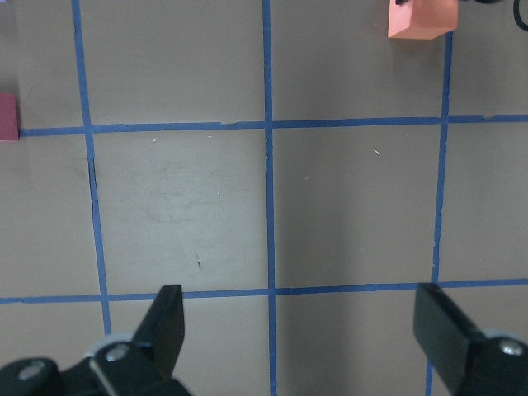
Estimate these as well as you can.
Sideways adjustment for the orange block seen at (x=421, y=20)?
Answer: Right by 0.16 m.
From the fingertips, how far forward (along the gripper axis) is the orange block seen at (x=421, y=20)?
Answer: 0.33 m.
